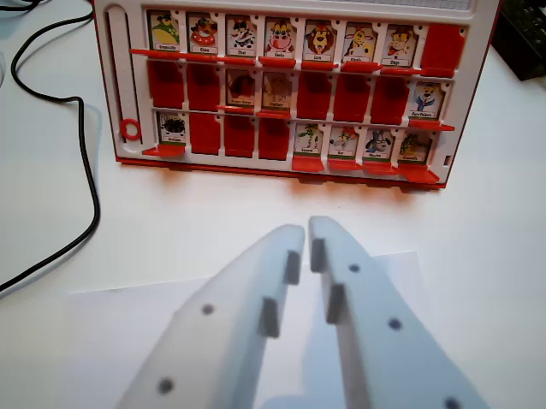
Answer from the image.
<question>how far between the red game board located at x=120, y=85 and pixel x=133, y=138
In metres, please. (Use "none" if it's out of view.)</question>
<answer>0.046</answer>
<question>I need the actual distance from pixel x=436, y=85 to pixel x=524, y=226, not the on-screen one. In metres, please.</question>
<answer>0.155</answer>
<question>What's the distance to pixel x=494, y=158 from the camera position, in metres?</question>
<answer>0.296</answer>
